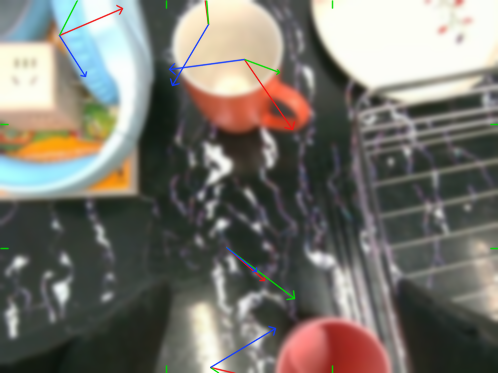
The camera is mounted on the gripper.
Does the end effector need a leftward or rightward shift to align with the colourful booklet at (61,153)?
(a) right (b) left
b
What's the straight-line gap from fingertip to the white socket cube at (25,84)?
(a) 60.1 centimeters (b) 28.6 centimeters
b
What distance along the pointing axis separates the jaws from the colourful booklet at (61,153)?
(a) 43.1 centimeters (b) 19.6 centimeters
b
